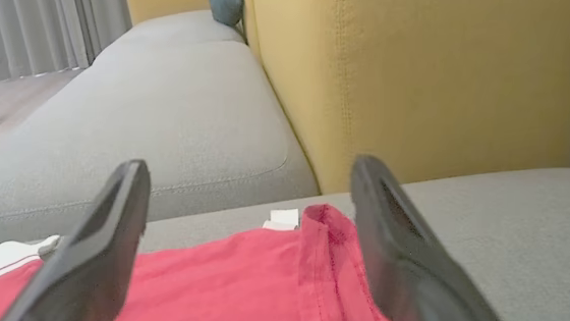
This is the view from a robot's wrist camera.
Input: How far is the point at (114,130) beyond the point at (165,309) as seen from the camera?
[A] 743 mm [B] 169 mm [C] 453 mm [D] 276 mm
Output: [C] 453 mm
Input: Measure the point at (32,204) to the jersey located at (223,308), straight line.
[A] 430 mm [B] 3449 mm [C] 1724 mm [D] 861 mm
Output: [A] 430 mm
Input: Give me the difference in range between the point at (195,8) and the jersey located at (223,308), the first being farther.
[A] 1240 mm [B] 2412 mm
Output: [B] 2412 mm
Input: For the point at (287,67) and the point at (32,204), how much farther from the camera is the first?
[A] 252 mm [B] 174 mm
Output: [A] 252 mm
